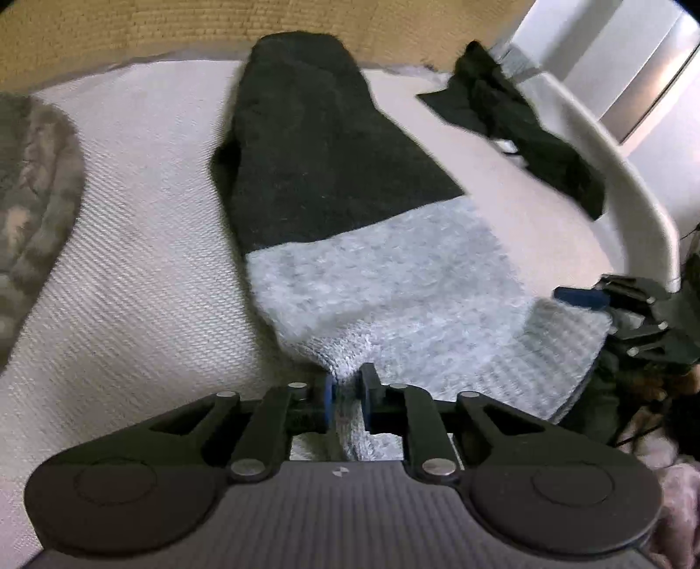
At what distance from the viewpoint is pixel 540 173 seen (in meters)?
0.489

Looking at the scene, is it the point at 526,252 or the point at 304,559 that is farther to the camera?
the point at 526,252

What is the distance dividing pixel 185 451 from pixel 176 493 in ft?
0.050

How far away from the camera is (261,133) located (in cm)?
24.0

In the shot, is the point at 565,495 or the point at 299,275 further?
the point at 299,275

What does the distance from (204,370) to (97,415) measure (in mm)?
72

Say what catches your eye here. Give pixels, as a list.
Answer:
- white bed (131, 272)

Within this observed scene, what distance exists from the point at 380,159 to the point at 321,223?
0.096m

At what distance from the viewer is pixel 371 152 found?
0.273 metres

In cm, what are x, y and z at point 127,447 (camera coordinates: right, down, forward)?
(-5.6, 4.0, 6.1)

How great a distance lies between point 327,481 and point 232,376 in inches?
4.85

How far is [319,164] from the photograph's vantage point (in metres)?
0.250

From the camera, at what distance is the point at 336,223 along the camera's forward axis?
22.8 centimetres

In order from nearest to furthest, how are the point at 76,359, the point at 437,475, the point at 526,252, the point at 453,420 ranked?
the point at 437,475 < the point at 453,420 < the point at 76,359 < the point at 526,252

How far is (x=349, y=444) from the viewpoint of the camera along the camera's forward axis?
138mm

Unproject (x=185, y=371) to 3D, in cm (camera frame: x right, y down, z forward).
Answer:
(-9.1, 4.4, 16.0)

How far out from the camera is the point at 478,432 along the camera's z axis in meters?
0.079

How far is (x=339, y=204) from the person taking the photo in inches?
9.37
